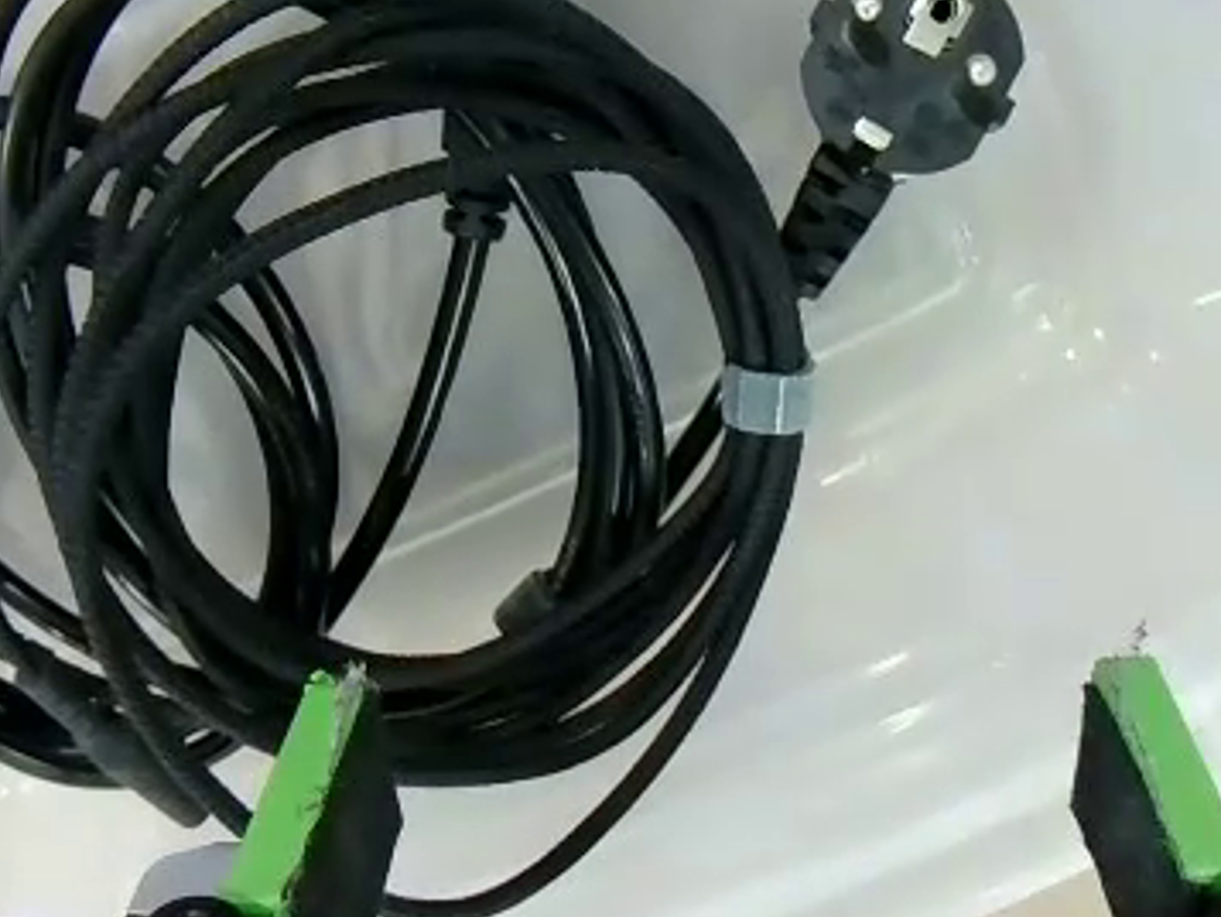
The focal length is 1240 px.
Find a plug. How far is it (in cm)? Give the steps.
Pixel: (918, 53)
Opposite edges: (810, 38), (1009, 88)
Span in the image = √((1009 - 810)² + (88 - 38)²) = 205 px
True span ≈ 3.3 cm
Distance from the camera = focal length × true span / span in the image = 1240 × 3.3 / 205 = 20.0 cm
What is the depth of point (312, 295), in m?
0.231
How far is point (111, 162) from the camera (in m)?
0.165
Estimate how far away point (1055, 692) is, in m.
0.298
